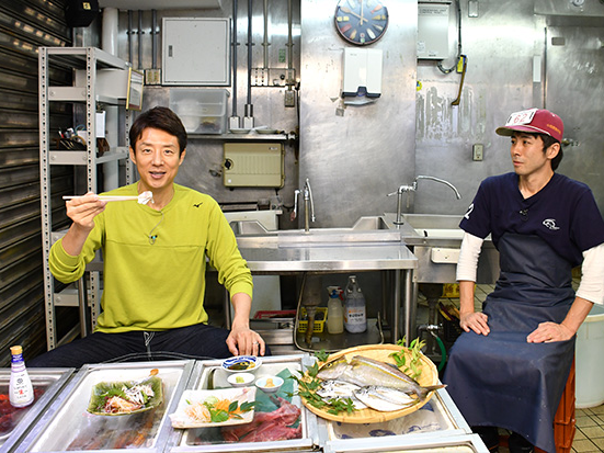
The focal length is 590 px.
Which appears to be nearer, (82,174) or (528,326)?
(528,326)

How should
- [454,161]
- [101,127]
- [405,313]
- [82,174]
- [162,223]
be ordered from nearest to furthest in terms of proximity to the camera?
[162,223]
[405,313]
[101,127]
[82,174]
[454,161]

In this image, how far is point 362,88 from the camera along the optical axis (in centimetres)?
474

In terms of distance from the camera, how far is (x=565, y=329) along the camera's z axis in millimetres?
2730

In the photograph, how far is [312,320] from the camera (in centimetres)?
370

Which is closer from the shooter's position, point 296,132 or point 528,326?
point 528,326

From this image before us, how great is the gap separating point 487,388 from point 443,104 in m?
3.63

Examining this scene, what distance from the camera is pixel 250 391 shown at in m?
1.81

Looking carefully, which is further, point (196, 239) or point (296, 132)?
point (296, 132)

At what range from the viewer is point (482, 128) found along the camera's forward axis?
5.77 metres

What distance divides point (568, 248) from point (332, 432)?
1.72m

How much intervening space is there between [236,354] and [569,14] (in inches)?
203

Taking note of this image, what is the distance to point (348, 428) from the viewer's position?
1670mm

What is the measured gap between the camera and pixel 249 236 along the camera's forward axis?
3.62 metres

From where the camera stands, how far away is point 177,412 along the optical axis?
1666 millimetres

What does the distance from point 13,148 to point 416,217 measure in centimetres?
289

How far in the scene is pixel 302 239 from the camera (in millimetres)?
3689

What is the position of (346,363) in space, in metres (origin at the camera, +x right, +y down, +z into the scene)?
(0.15, 0.45, 1.94)

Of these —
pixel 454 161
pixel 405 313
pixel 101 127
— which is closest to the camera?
pixel 405 313

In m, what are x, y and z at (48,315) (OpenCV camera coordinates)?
(-1.68, 0.59, 3.91)

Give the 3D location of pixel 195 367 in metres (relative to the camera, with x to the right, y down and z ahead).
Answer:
(-0.36, 0.48, 2.00)

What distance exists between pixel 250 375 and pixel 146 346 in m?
0.79

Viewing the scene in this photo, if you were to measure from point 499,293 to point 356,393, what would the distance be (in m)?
1.49
